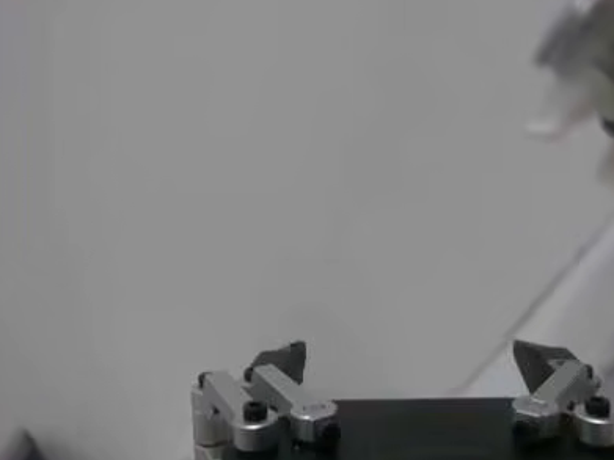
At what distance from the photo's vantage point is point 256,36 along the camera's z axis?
0.657 metres

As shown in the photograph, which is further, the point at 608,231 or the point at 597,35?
the point at 608,231

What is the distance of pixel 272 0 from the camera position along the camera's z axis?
64.6 cm

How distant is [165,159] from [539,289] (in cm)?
51.4

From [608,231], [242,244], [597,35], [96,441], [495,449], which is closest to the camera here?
[495,449]

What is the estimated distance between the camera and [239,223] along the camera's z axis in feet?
2.291

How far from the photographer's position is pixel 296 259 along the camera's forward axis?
2.263 ft

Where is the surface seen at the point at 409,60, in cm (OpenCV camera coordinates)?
(12.6, -20.9, 62.4)

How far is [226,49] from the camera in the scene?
66.7cm

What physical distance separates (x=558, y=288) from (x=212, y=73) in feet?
1.682

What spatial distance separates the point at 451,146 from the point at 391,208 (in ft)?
0.353

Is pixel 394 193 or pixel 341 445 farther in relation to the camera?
pixel 394 193

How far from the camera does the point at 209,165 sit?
0.695 m

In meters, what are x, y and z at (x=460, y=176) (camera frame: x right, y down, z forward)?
(0.194, -0.067, 0.631)

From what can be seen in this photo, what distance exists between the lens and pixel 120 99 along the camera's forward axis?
70.4 centimetres

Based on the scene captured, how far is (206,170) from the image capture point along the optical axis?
69.6cm

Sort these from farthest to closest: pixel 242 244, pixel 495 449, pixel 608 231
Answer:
pixel 242 244
pixel 608 231
pixel 495 449

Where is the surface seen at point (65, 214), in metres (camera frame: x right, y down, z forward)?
(-0.321, -0.021, 0.746)

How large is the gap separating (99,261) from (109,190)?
0.322ft

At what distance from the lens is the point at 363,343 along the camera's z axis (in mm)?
685

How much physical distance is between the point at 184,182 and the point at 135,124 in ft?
0.315

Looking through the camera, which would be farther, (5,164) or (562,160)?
(5,164)

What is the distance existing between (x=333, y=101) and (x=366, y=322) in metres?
0.289
